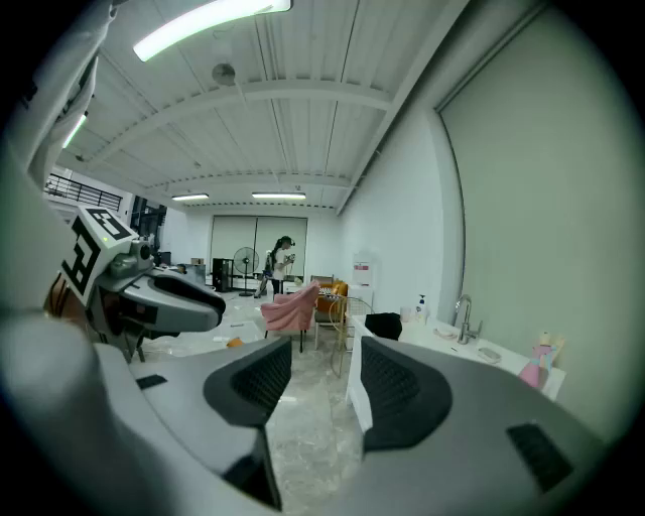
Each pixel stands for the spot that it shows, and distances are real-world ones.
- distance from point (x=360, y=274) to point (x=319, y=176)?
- approx. 7.1 ft
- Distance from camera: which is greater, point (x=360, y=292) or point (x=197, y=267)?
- point (x=197, y=267)
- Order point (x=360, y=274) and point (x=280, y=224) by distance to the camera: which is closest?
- point (x=360, y=274)
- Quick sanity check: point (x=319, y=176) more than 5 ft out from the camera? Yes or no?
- yes
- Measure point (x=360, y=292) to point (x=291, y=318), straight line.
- approx. 3.2 ft
